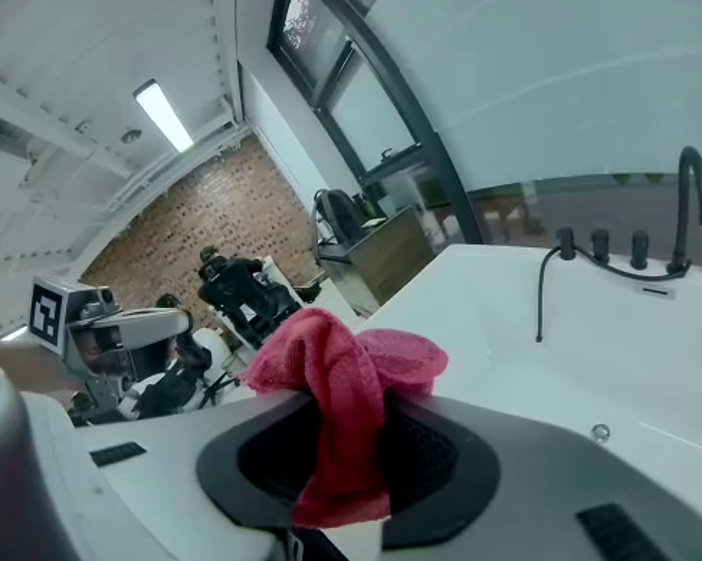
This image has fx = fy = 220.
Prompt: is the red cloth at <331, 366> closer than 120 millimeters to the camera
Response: yes

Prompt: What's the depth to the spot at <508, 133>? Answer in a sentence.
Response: The depth at the spot at <508, 133> is 697 millimeters.

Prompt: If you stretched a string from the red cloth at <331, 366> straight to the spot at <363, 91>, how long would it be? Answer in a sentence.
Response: A straight line from the red cloth at <331, 366> to the spot at <363, 91> would be 1590 millimeters long.

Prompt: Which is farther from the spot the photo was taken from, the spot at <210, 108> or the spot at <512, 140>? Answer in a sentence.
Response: Of the spot at <210, 108> and the spot at <512, 140>, the more distant from the viewpoint is the spot at <210, 108>.

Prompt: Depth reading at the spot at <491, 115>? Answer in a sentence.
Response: The range from the camera to the spot at <491, 115> is 705 millimeters.

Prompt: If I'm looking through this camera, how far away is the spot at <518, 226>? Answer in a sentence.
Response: In this image, the depth of the spot at <518, 226> is roughly 959 millimeters.

